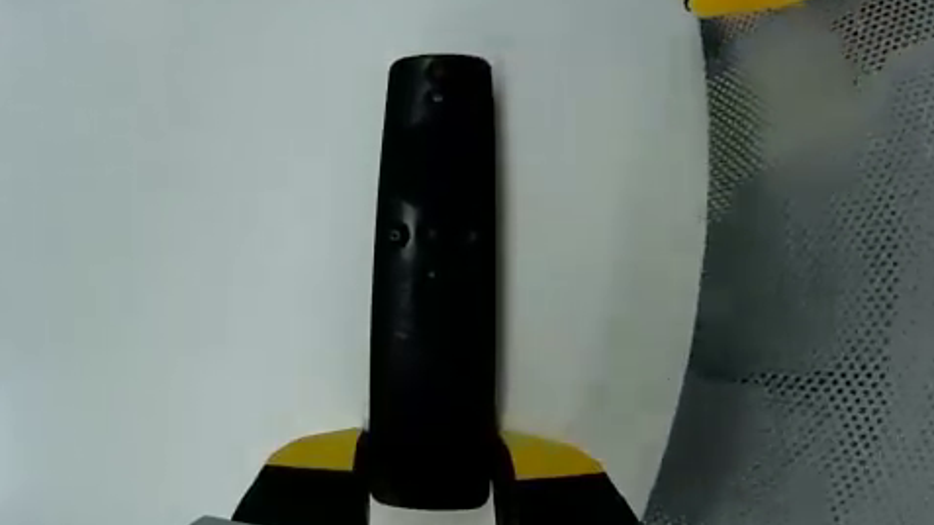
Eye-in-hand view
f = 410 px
Width of the remote control @ [435, 281] please. -> 3.4 centimetres
Work out how far the white table @ [145, 171] is from the camera's viewpoint. -> 15.0 centimetres
